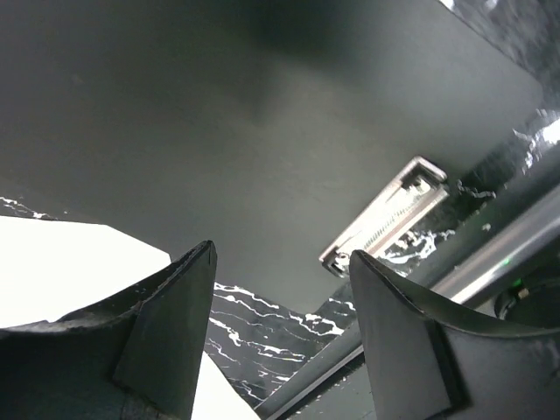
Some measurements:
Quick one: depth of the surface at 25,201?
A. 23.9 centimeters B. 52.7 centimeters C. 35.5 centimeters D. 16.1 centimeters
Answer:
A.
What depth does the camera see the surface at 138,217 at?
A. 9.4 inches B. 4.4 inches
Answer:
A.
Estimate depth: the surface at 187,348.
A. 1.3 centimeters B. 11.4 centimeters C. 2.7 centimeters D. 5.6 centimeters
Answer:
B.
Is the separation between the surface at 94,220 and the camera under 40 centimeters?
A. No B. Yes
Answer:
B.
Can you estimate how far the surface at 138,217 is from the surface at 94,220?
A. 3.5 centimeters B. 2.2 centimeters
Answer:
A.
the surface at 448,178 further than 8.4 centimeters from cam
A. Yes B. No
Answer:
A.
